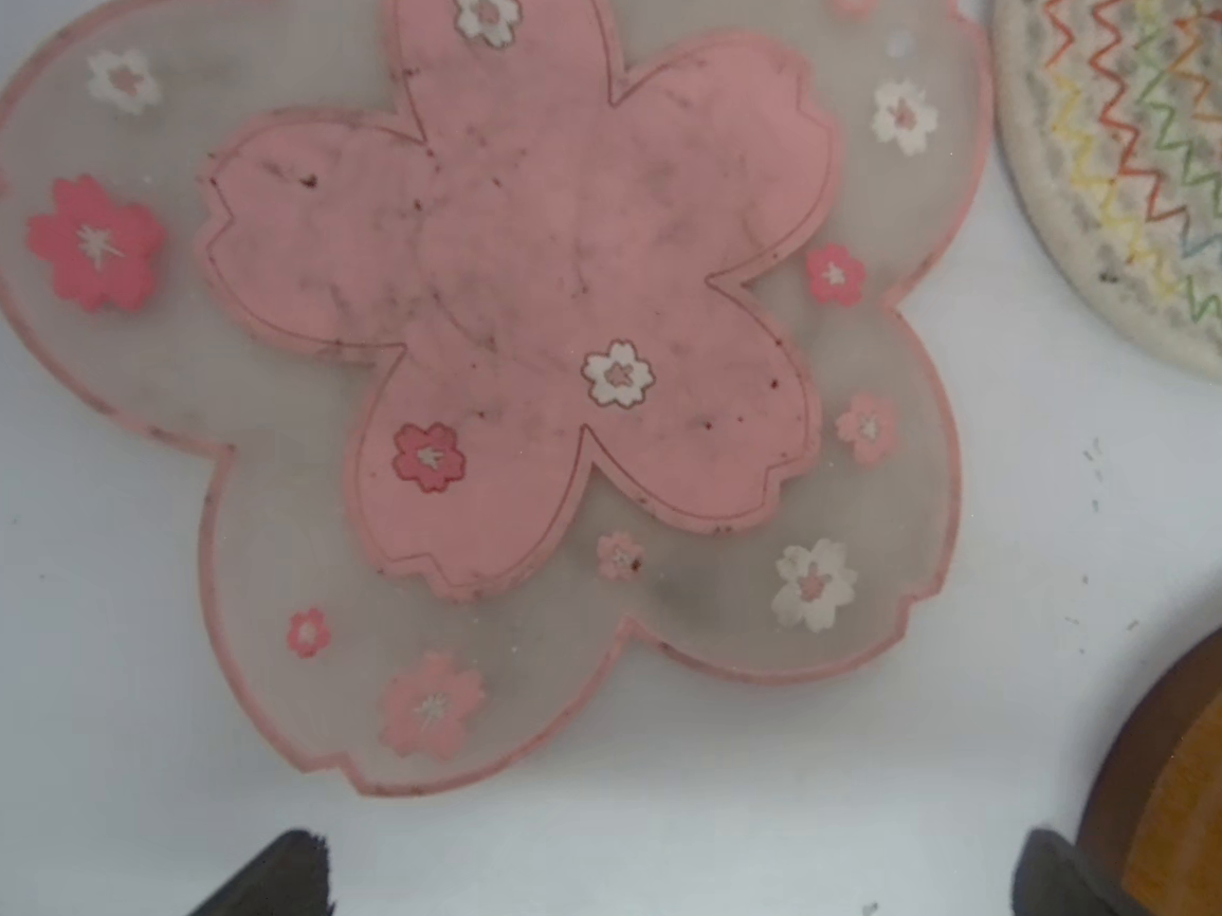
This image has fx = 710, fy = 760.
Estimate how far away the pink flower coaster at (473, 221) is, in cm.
10.9
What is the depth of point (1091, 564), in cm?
12.6
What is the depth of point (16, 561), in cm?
10.6
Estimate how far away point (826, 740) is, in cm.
12.1
